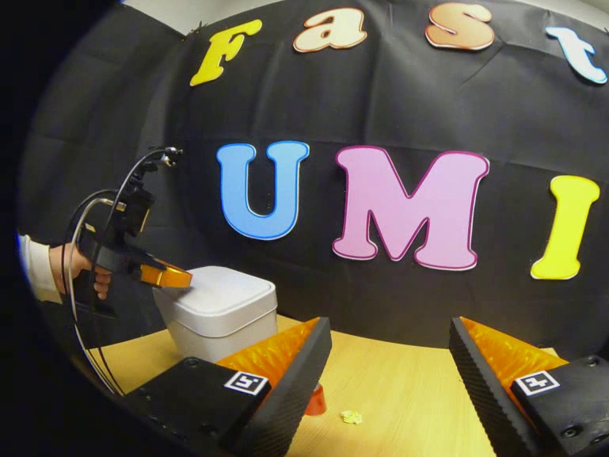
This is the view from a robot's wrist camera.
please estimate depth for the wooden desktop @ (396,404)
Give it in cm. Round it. 45 cm
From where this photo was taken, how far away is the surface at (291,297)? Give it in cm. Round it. 84 cm
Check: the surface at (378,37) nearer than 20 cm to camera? nope
